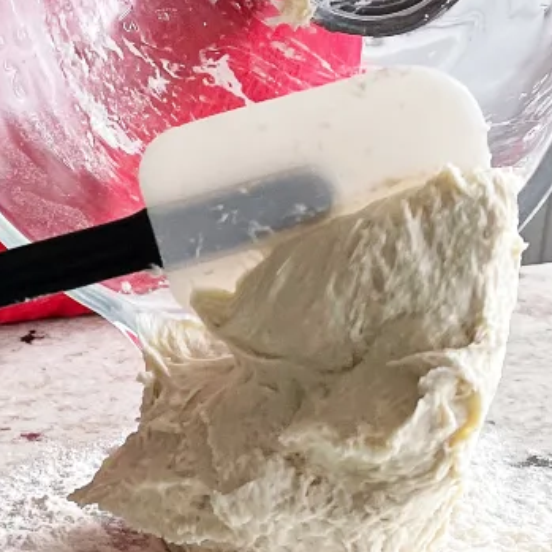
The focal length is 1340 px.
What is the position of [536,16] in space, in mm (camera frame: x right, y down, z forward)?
(138, -137, 707)

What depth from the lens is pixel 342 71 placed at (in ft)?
2.43

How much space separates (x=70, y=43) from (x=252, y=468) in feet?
0.87

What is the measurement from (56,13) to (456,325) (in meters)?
0.29

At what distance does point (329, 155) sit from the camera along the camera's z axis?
2.04ft

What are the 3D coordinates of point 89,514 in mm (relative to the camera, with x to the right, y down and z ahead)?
(-105, 134, 749)

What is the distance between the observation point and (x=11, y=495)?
764 mm

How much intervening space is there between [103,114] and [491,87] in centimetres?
21

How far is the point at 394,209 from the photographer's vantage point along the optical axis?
618 millimetres

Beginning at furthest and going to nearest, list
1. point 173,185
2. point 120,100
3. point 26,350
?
point 26,350 > point 120,100 > point 173,185

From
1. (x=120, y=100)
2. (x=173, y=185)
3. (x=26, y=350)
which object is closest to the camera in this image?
(x=173, y=185)

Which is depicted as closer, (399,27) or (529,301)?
(399,27)

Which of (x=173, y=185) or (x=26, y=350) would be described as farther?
(x=26, y=350)

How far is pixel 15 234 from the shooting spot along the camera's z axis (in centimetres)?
69

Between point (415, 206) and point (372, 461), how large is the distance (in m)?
0.12

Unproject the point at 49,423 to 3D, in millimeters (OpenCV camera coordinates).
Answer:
(-143, 93, 847)

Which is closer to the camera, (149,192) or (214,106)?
(149,192)

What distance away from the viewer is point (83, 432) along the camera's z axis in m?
0.84

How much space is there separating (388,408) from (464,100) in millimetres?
147

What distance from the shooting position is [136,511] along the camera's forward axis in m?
0.68

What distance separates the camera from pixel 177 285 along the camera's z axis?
2.14ft

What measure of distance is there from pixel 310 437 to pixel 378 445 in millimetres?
36

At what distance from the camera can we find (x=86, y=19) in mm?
751
